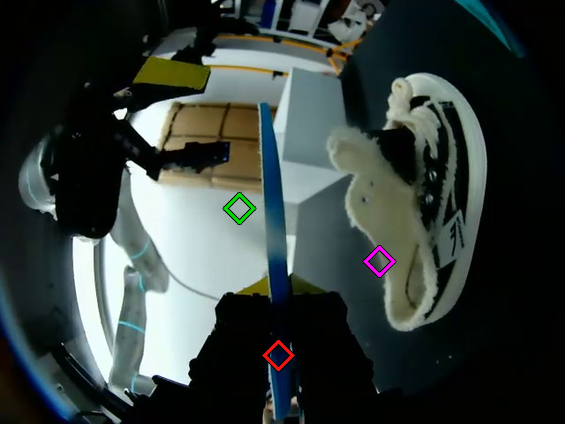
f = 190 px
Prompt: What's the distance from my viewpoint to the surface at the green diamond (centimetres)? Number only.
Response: 152.7

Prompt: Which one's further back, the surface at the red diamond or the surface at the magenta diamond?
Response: surface at the magenta diamond

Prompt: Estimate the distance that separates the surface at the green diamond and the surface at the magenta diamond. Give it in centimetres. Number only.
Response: 138.2

